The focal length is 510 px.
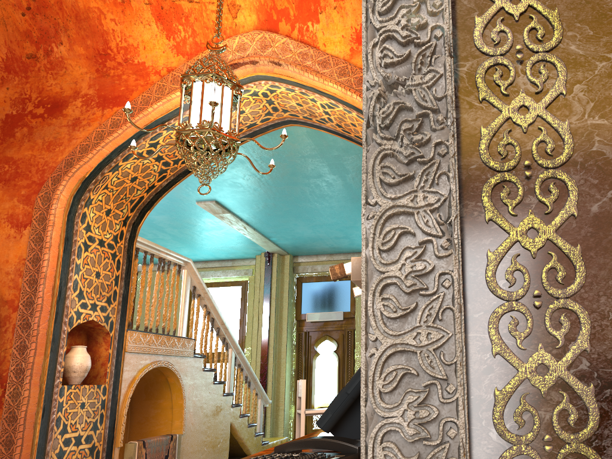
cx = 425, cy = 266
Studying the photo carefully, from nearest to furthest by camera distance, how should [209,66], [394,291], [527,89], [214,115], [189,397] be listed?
[394,291], [527,89], [214,115], [209,66], [189,397]

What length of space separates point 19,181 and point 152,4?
2183 millimetres

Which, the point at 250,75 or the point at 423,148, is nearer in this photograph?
the point at 423,148

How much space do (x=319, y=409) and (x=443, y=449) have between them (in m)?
5.81

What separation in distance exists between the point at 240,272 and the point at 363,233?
12438mm

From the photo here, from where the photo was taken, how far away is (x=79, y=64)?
520cm

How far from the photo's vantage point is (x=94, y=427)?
526cm

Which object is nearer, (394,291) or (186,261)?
(394,291)

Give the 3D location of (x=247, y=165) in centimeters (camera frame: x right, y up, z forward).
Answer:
(-268, 148, 746)

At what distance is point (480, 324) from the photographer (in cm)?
126

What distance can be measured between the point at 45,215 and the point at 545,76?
212 inches

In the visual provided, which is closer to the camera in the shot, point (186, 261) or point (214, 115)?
point (214, 115)

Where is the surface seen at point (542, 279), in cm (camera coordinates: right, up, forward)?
(28, -3, 127)

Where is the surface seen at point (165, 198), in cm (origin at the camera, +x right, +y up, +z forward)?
(-447, 115, 859)

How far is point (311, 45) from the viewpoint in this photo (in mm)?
5060

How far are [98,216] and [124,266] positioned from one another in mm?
686

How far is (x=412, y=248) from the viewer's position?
1211mm

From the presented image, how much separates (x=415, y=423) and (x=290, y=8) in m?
4.97

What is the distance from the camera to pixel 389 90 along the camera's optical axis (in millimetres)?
1368

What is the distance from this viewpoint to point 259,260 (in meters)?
12.6

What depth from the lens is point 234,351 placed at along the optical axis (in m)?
8.73

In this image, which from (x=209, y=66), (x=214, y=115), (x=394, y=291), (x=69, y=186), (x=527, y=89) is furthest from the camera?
(x=69, y=186)

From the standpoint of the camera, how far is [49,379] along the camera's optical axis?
4719mm
